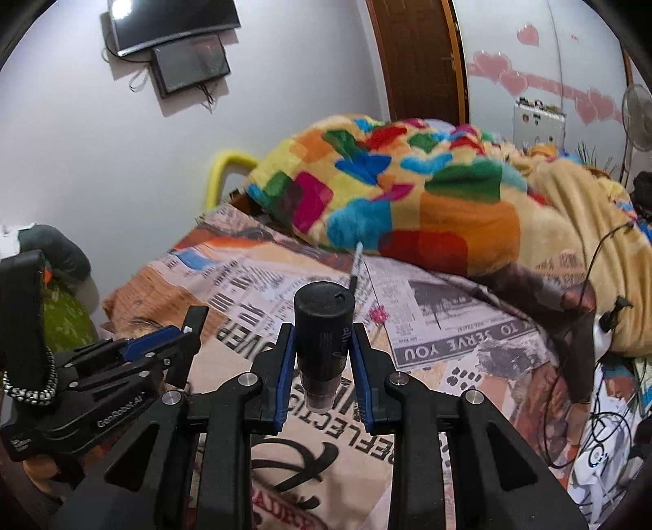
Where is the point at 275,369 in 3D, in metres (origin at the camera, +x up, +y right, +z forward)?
(-0.036, -0.015, 0.085)

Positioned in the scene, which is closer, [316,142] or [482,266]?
[482,266]

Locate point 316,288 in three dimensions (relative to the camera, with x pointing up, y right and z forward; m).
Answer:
(-0.008, -0.001, 0.110)

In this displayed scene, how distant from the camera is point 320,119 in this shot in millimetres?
1683

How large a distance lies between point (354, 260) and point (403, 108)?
2613 mm

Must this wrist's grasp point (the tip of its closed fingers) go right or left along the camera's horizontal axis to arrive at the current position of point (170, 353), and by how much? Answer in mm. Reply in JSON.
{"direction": "left", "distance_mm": 99}

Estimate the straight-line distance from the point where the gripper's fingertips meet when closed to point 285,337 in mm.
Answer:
30

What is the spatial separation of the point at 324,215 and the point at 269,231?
176 mm

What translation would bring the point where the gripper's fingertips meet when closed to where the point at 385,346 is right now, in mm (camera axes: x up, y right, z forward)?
(-59, 84, 168)

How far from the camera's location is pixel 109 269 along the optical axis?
0.896 m

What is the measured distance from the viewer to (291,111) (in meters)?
1.458

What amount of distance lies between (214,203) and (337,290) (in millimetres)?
1273

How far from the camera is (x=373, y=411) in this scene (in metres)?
0.066

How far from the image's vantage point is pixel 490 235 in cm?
33.9

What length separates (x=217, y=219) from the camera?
0.705 metres

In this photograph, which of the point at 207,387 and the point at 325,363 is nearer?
the point at 325,363

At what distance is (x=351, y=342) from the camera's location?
10.4 centimetres

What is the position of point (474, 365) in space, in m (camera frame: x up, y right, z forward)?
(-0.115, 0.188, 0.243)

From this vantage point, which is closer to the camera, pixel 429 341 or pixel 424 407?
pixel 424 407

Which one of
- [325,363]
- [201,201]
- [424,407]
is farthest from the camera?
[201,201]

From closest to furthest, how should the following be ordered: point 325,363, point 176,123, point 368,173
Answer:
point 325,363, point 368,173, point 176,123

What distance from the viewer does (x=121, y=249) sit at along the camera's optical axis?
3.042 ft

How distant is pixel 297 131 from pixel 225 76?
0.689m

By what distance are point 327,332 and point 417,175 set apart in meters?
0.566

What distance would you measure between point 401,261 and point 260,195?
488 mm

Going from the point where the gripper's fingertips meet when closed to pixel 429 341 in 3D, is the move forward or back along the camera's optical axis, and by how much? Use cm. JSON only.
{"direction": "forward", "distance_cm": 15.6}

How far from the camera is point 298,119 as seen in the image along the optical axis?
152.9cm
